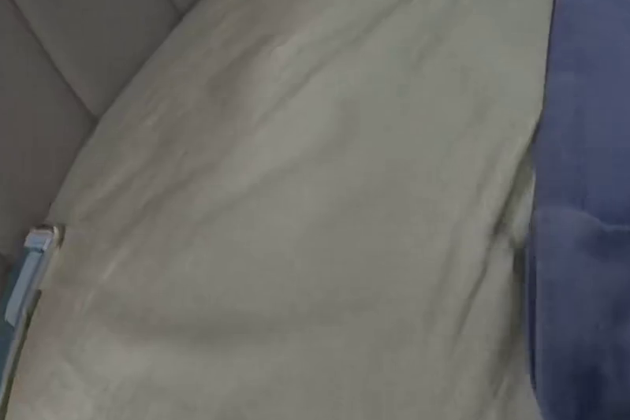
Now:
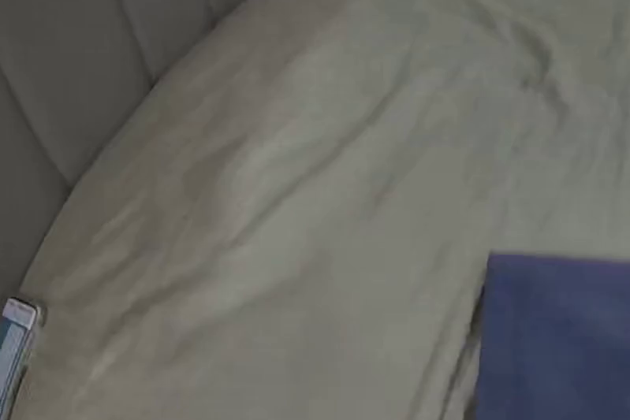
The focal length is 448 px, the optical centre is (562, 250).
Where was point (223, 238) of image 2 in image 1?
[246, 123]
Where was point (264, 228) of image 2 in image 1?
[290, 106]
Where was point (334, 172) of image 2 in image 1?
[366, 47]
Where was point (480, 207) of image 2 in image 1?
[526, 60]
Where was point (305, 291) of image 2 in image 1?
[330, 156]
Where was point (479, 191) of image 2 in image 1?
[525, 46]
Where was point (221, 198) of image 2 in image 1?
[247, 89]
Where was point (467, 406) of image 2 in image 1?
[514, 258]
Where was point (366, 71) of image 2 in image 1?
out of view
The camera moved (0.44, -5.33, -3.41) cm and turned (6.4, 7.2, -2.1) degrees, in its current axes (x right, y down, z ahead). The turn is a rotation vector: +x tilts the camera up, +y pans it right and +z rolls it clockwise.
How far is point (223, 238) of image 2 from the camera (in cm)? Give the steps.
Same point in image 1: (246, 123)
Lens distortion: too large to triangulate
Depth by eye ≈ 23.8 cm
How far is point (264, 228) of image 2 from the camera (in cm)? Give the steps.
Same point in image 1: (290, 106)
Lens distortion: too large to triangulate
Depth by eye ≈ 24.7 cm
